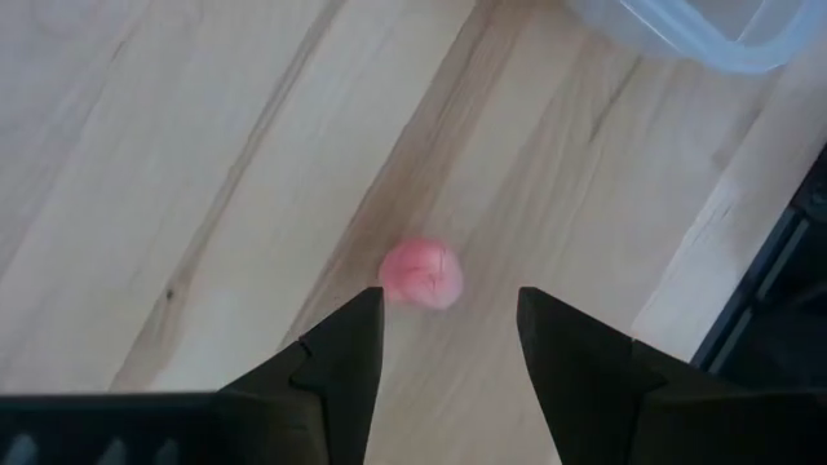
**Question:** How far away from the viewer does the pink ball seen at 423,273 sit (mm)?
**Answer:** 152 millimeters

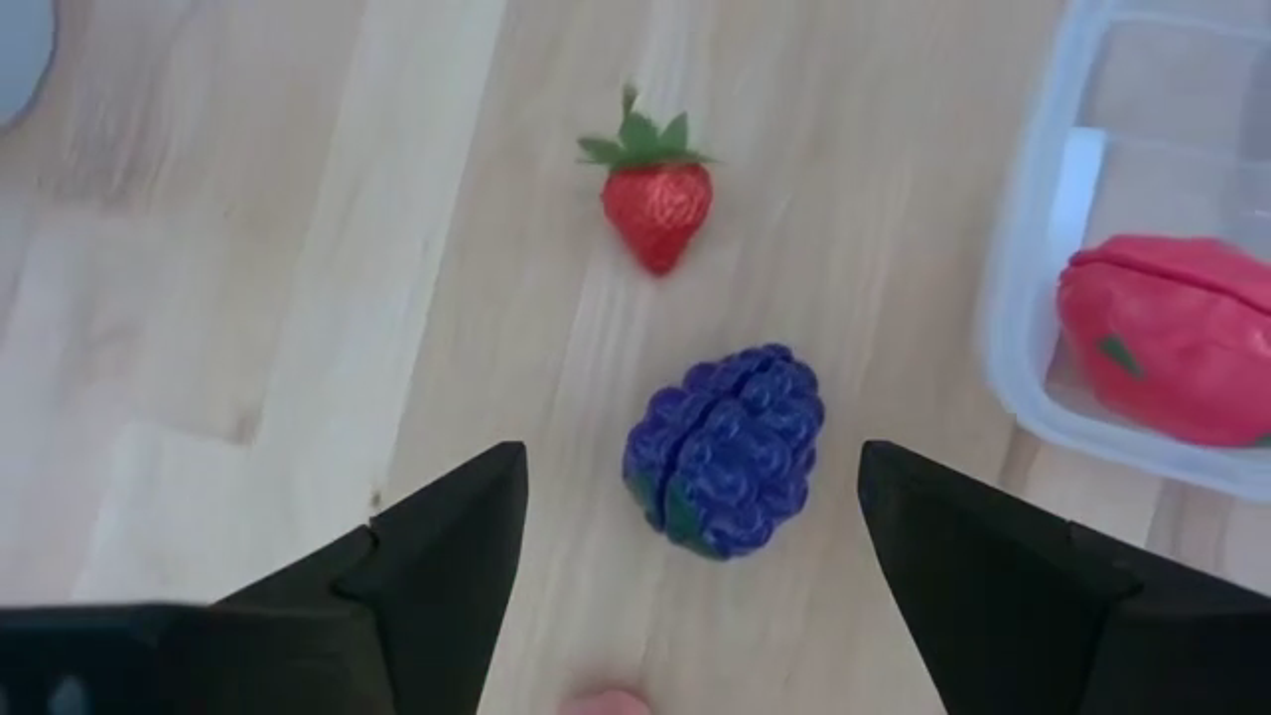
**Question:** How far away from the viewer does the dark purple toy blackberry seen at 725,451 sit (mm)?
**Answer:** 160 millimeters

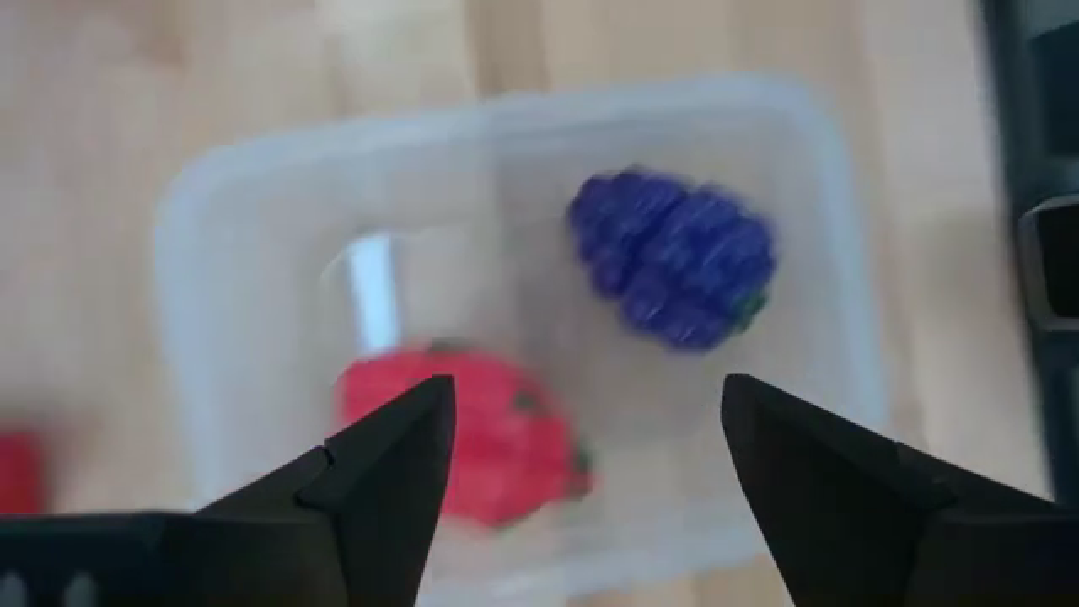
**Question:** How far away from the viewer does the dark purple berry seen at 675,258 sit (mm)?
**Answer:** 144 millimeters

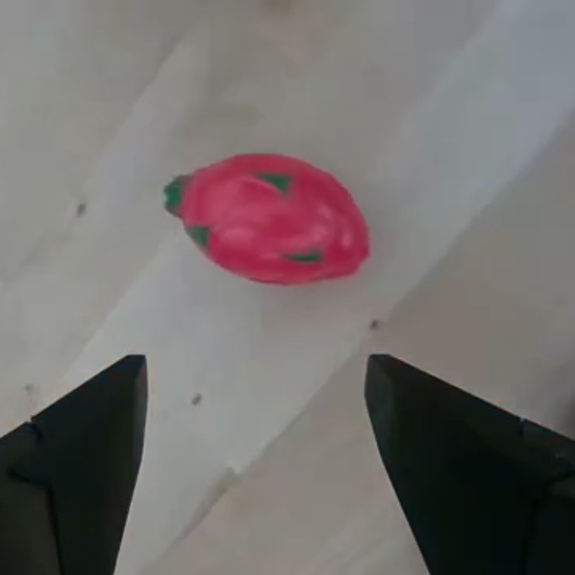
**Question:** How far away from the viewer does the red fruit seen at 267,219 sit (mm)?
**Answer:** 177 millimeters

